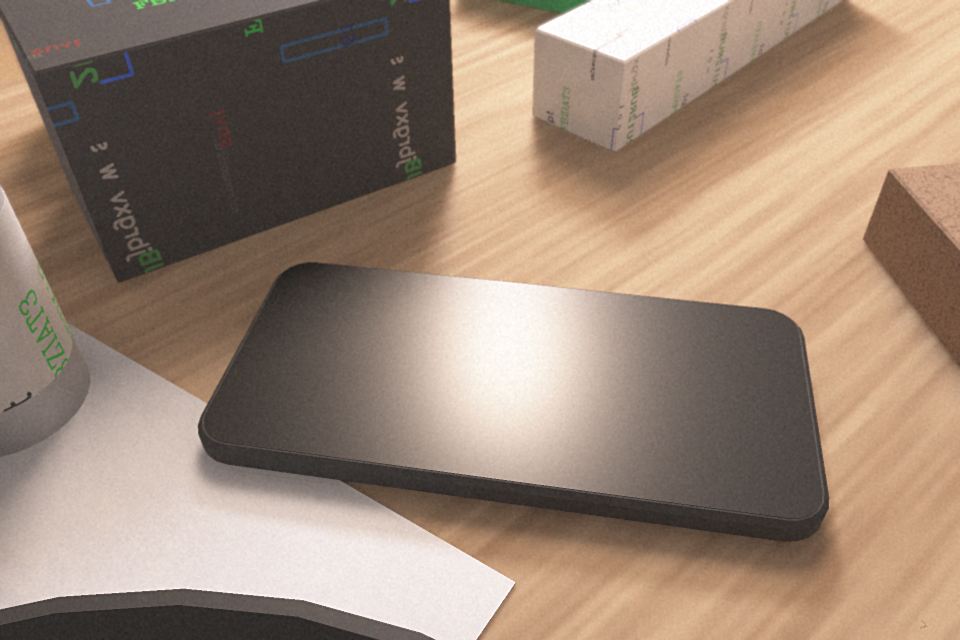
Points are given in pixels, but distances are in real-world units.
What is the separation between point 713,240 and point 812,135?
3.38 inches

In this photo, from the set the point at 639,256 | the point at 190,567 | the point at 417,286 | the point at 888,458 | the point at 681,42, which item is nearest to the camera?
the point at 190,567

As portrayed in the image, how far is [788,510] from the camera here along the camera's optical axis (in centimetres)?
19.6

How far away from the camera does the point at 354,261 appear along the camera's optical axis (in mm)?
280

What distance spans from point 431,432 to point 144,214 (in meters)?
0.122

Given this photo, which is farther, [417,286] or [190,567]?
[417,286]

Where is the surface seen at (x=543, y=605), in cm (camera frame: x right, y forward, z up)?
(1.4, 18.9, -6.4)

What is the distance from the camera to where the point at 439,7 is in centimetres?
27.9

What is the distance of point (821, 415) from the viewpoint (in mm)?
228

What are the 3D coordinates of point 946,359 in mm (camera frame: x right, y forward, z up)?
(135, 243, -11)

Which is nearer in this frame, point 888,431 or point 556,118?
point 888,431

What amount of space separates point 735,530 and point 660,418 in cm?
3.4

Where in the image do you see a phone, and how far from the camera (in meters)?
[529, 398], 0.222 meters

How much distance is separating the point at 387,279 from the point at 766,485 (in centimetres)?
12.5

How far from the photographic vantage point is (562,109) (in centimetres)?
33.4

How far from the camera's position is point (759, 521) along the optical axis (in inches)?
7.66

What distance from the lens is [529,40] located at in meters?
0.401

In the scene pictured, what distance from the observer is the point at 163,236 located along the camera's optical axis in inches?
10.69
